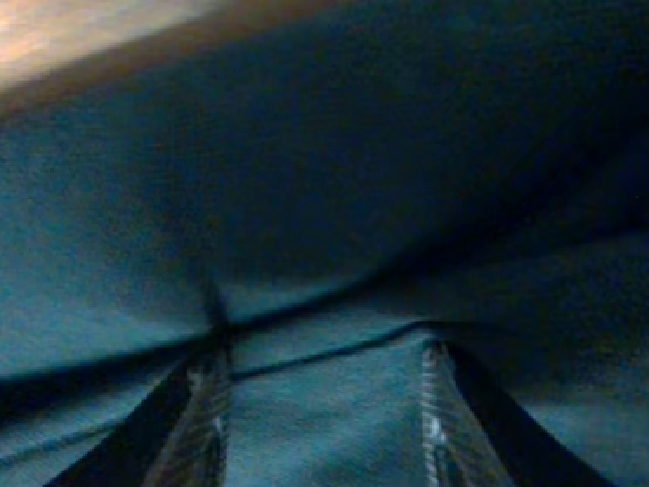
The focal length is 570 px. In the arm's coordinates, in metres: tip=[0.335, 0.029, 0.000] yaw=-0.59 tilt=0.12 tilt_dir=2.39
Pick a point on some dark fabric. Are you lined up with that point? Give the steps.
Dark fabric: at (538, 160)
Going straight down, the gripper lands at: (333, 316)
Gap right in the image ≈ 0.036 m
Gap up in the image ≈ 0.033 m
Image right, in the arm's axes = (cos(yaw), sin(yaw)) = (cos(-0.59), sin(-0.59)) = (0.831, -0.556)
Image up, in the arm's axes = (-sin(yaw), cos(yaw)) = (0.556, 0.831)
Move = gap right × image right + gap up × image up = 0.036 × (0.831, -0.556) + 0.033 × (0.556, 0.831) = (0.048, 0.007) m
New position = tip + move = (0.335, 0.029) + (0.048, 0.007) = (0.383, 0.036) m
Distance to move = √(0.048² + 0.007²) = 0.049 m
Lined up (within 0.02 m)? 0.049 ≥ 0.02, so no
